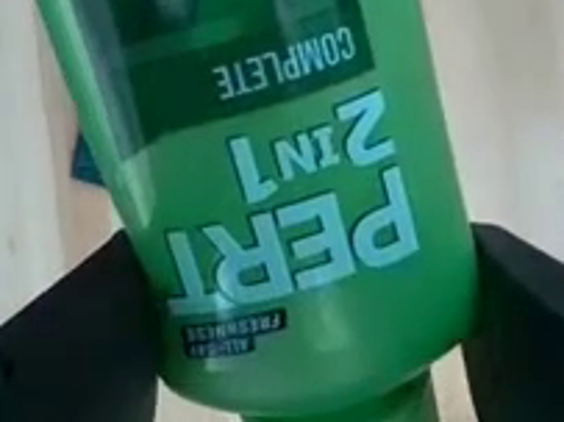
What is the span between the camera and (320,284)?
0.089 metres

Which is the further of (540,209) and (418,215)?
(540,209)

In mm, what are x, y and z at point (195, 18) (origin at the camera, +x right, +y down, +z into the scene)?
(-8, -17, 79)

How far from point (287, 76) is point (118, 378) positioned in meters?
0.031

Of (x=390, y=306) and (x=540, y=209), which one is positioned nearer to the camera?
(x=390, y=306)

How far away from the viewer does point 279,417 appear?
0.327 feet

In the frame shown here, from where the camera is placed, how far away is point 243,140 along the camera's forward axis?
8.3cm

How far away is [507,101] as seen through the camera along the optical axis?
10.89 inches

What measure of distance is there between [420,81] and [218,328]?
32mm

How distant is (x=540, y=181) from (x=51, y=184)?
192 mm

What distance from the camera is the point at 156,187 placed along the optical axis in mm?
86

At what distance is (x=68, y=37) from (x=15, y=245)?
0.991ft

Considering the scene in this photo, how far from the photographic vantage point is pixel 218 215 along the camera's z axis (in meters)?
0.086

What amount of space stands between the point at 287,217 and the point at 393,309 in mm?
15

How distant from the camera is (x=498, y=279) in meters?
0.093

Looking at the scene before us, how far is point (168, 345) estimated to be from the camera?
0.311ft

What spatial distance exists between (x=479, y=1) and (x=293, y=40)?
214 millimetres

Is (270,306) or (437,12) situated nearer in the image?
(270,306)

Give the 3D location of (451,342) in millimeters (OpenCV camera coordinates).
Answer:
(18, 14, 97)

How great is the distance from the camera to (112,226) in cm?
34.7

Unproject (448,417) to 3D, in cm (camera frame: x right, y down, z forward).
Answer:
(5.1, 6.2, 28.6)
